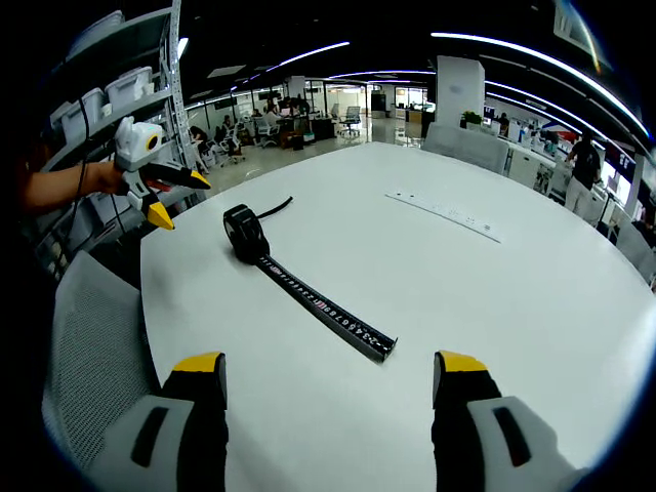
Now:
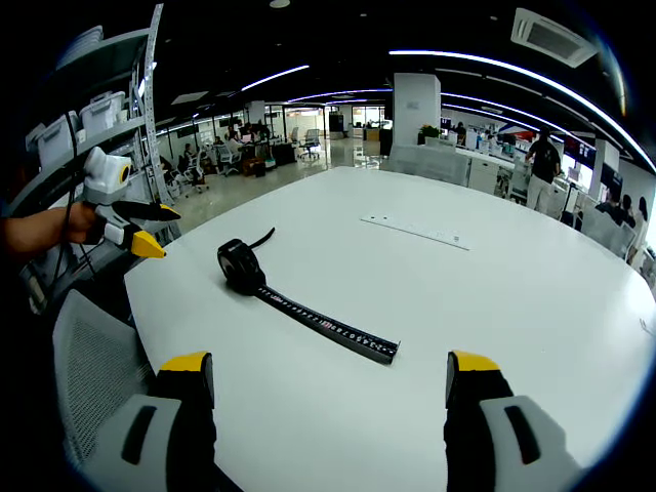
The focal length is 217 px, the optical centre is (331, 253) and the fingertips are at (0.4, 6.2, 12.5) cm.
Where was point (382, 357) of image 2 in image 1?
[374, 353]
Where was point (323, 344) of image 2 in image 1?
[313, 327]
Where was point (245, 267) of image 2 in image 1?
[246, 233]
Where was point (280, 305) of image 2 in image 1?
[278, 278]
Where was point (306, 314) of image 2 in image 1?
[303, 290]
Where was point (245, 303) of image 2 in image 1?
[246, 273]
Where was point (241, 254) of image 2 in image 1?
[243, 220]
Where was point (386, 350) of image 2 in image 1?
[380, 346]
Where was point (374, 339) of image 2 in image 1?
[369, 330]
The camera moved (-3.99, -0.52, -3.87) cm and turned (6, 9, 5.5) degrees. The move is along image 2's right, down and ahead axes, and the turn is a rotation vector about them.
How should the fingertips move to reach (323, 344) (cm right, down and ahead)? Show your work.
Same point in image 1: (313, 327)
Lens distortion: small
Without the rotation = (313, 327) rotated by (-6, -9, -5.5) degrees = (285, 359)
Parallax in x = 285 - 323 = -38 px
Pixels from centre = 285 - 331 = -46 px
Depth = (focal length · move right - pixels from centre · move ahead) / parallax = (217 · (-3.99) - (-46) · (-3.87)) / (-38) = (-865.83 - 178.02) / (-38) = -1043.85 / (-38) = 27.5 cm
Right of the camera ≈ -1.1 cm
Down from the camera ≈ 12.3 cm
From the fingertips = (right, down, depth) - fingertips = (-1.1, 12.3, 27.5) - (0.4, 6.2, 12.5) = (-1.5, 6.1, 15.0) cm
Would closing now pinch that exact spot? no
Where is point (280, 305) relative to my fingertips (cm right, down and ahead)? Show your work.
Same point in image 1: (278, 278)
Lens distortion: small
Without the rotation = (278, 278) rotated by (-6, -9, -5.5) degrees = (243, 310)
Parallax in x = 243 - 280 = -37 px
Pixels from centre = 243 - 331 = -88 px
Depth = (focal length · move right - pixels from centre · move ahead) / parallax = (217 · (-3.99) - (-88) · (-3.87)) / (-37) = (-865.83 - 340.56) / (-37) = -1206.39 / (-37) = 32.6 cm
Right of the camera ≈ -8.0 cm
Down from the camera ≈ 8.2 cm
From the fingertips = (right, down, depth) - fingertips = (-8.0, 8.2, 32.6) - (0.4, 6.2, 12.5) = (-8.4, 2.0, 20.1) cm
Would closing now pinch that exact spot? no
